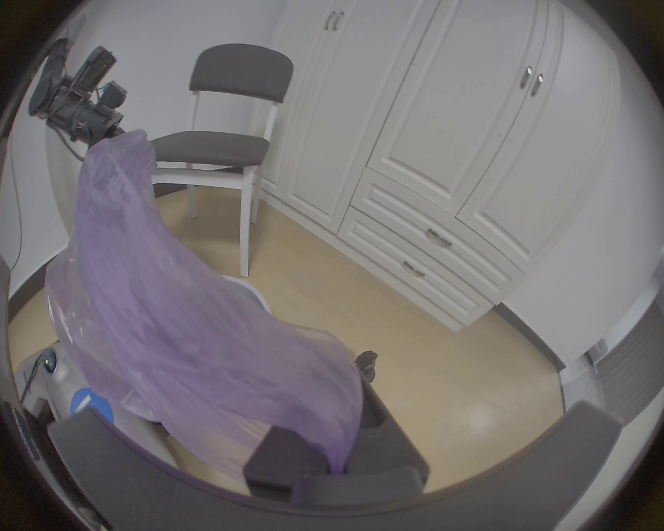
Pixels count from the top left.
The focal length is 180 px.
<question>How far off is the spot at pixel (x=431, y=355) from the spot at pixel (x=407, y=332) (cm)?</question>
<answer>Measured in 3D, the distance from the spot at pixel (x=407, y=332) to the spot at pixel (x=431, y=355) is 15 centimetres.</answer>
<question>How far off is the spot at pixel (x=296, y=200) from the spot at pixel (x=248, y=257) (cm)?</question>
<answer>Measured in 3D, the distance from the spot at pixel (x=248, y=257) to the spot at pixel (x=296, y=200) is 42 centimetres.</answer>
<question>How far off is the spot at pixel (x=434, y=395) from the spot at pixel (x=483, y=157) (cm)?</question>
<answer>Measured in 3D, the distance from the spot at pixel (x=483, y=157) to the spot at pixel (x=434, y=395) is 86 centimetres.</answer>
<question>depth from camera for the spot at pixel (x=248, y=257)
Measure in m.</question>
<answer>Looking through the camera, the spot at pixel (x=248, y=257) is about 0.72 metres away.</answer>
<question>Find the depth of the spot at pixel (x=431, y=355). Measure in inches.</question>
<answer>Seen from the camera, the spot at pixel (x=431, y=355) lies at a depth of 26 inches.</answer>
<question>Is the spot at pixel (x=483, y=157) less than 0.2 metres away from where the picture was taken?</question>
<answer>Nope</answer>
